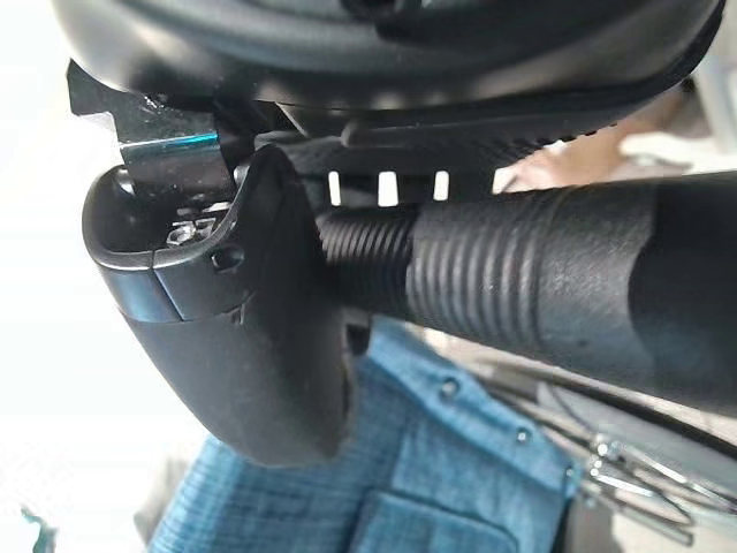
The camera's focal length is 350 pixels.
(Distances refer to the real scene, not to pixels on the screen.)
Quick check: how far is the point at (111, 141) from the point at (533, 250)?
~7.3cm

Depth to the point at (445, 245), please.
6.9cm or so.

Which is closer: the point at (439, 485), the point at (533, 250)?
I'd say the point at (533, 250).

